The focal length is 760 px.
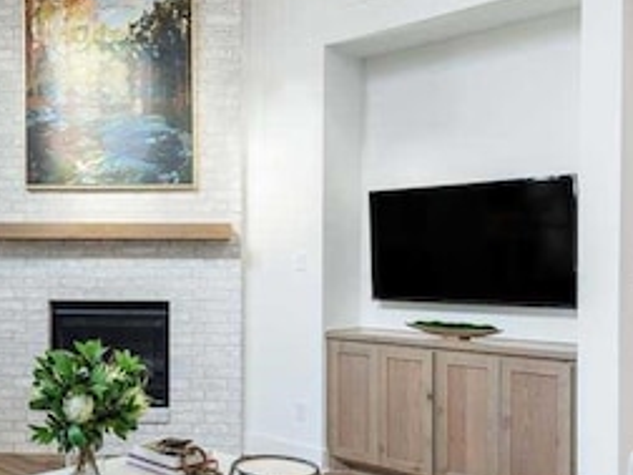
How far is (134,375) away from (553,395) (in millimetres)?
2127

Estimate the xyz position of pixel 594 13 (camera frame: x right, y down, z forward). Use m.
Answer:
(1.16, -0.97, 3.67)

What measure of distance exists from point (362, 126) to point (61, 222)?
200 centimetres

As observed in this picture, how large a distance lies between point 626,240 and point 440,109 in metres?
1.45

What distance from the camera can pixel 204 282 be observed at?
482 cm

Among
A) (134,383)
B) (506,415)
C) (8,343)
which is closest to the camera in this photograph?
(134,383)

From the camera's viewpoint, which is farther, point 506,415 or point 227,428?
point 227,428

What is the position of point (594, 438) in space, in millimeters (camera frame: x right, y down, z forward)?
(1169, 886, 3601)

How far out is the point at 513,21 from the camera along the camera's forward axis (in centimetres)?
440

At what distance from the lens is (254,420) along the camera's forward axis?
15.8ft

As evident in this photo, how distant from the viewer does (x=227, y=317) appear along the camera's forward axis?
4.82 meters

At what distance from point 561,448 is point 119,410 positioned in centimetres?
222

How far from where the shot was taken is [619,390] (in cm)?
355

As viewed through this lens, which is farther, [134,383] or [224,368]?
[224,368]

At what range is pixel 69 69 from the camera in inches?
186

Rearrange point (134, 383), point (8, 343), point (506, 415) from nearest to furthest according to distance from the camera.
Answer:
point (134, 383) < point (506, 415) < point (8, 343)

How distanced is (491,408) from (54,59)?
3.29 meters

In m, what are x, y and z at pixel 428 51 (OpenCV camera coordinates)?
(0.61, -1.09, 4.76)

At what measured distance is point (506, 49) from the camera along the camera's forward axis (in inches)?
177

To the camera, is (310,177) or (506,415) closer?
(506,415)

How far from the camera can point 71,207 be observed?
15.4 feet

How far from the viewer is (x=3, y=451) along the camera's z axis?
450 centimetres

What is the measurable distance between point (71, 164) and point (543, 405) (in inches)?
119
